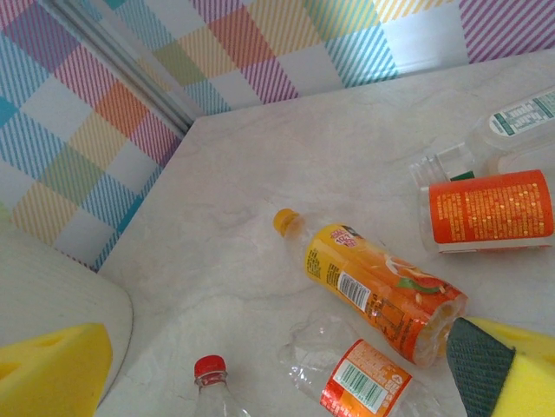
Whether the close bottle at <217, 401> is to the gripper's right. no
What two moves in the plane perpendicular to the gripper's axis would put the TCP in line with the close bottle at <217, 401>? You'd move 5.3 cm left and 21.9 cm down.
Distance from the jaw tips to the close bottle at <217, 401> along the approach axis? About 13.0 cm along the axis.
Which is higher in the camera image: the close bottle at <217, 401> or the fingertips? The fingertips are higher in the camera image.
